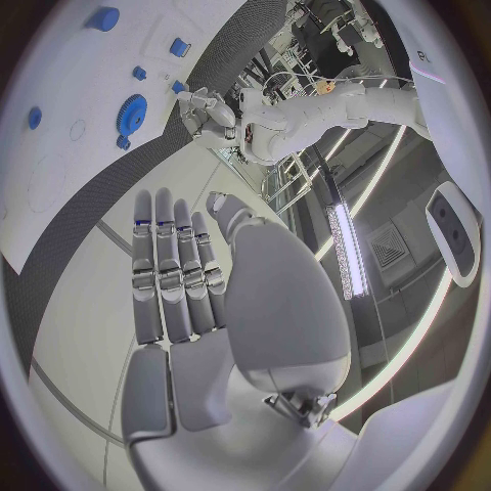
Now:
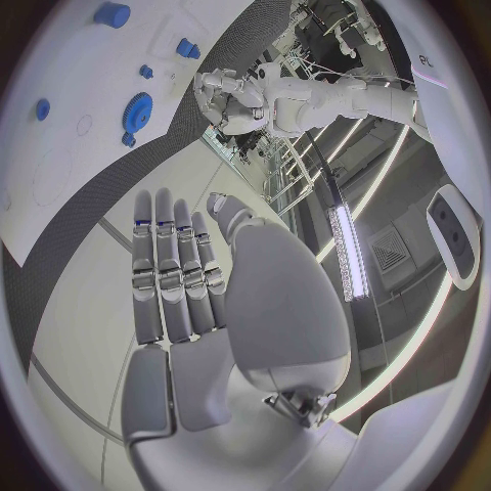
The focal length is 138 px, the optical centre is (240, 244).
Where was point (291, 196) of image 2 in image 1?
[289, 195]
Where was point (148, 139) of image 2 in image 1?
[144, 141]
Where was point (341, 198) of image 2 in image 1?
[339, 196]
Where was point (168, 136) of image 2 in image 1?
[164, 137]
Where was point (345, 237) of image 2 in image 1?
[344, 236]
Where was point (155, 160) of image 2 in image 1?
[152, 161]
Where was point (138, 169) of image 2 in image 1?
[134, 171]
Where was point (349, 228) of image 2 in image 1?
[348, 226]
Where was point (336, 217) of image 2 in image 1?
[334, 216]
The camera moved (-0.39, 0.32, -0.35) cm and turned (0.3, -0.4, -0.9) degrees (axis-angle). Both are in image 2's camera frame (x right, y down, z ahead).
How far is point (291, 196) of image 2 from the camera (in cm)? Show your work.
Match in image 1: (289, 195)
Lens distortion: too large to triangulate
Depth ≈ 213.9 cm
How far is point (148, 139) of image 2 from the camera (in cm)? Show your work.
Match in image 1: (144, 141)
Lens distortion: too large to triangulate
Depth ≈ 24.9 cm
